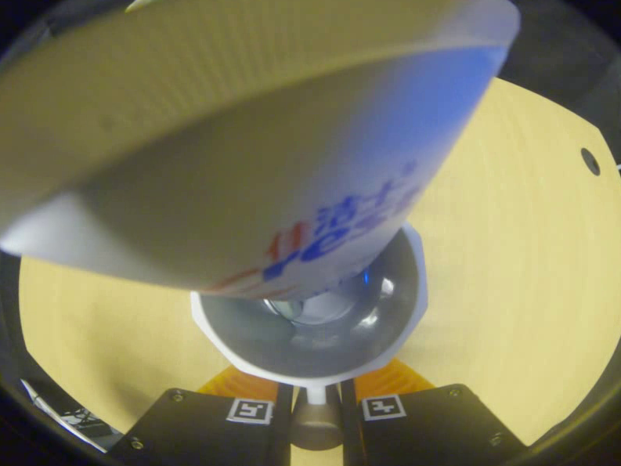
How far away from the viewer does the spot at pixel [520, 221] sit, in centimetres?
Maybe 18.6 cm.
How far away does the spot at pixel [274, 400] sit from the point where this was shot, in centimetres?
It's about 7.2 cm away.
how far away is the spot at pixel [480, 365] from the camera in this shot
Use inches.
Depth: 6.2 in.
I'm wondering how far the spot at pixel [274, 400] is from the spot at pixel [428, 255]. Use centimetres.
roughly 17.0 cm
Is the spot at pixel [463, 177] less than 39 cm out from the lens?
Yes
